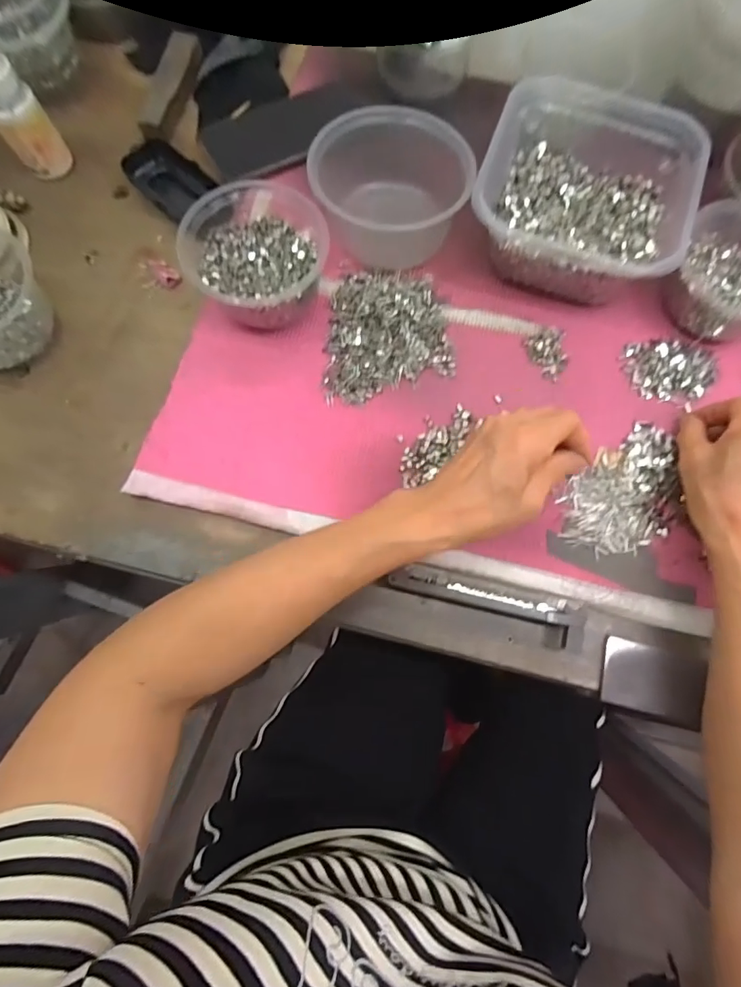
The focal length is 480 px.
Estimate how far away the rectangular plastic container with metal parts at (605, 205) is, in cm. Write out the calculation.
Edges: (480, 165), (693, 226)
True size: about 19.6 cm
Apparent size = sqrt((693 - 480)^2 + (226 - 165)^2) = 222 px
Depth = focal length * true size / apparent size = 480 * 19.6 / 222 = 42.4 cm
